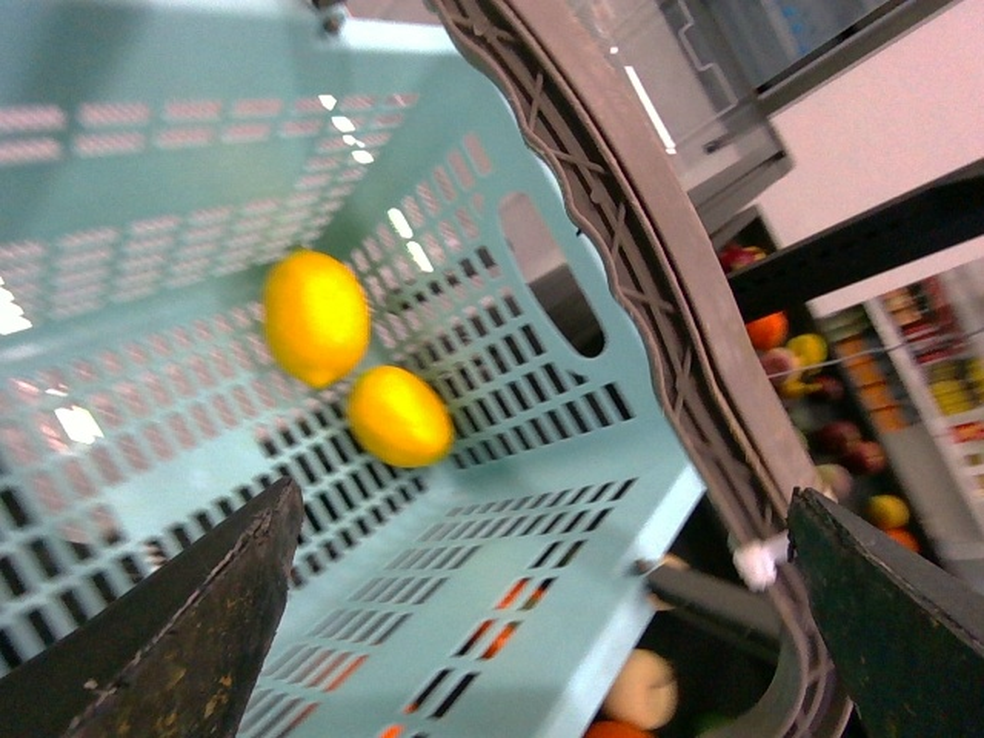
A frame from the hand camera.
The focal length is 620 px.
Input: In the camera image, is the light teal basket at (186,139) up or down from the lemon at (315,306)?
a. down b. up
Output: b
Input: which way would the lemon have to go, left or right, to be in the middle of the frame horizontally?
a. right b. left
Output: a
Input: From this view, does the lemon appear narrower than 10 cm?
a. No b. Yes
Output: b
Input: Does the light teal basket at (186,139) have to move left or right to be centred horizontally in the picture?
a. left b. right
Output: b
